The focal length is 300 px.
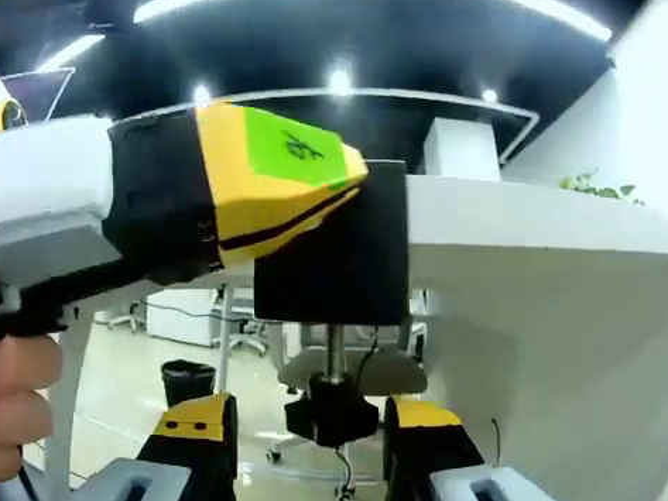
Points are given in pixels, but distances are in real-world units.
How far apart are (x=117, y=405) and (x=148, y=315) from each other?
5.534ft

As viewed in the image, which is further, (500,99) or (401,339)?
(500,99)

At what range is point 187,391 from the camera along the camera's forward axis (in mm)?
1059

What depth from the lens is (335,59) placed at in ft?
8.40

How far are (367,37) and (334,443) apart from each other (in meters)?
2.99

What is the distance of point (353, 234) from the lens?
0.09m

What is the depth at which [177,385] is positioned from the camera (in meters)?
1.05

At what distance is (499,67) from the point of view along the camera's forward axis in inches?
90.93

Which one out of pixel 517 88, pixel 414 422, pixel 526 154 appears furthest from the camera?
pixel 526 154

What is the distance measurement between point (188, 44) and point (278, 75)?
103.6 centimetres

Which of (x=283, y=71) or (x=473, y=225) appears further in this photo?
(x=283, y=71)

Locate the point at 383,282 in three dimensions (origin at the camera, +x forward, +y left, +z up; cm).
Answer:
(8.9, -1.5, -1.0)

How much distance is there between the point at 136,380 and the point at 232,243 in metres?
2.10

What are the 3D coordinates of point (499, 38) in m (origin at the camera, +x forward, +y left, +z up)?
(1.941, -1.588, 1.971)

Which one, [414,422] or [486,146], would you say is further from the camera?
[486,146]

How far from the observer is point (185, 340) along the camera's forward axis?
2.55 m

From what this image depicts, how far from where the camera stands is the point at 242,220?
6.0 cm

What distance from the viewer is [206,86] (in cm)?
280.6

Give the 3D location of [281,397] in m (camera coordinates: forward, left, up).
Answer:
(1.585, 0.296, -0.865)

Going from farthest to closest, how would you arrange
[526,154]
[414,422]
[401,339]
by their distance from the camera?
[526,154] → [401,339] → [414,422]

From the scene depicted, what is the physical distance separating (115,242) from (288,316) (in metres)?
0.06

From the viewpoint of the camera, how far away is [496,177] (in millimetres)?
2914

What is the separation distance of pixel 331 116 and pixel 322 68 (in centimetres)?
76.7
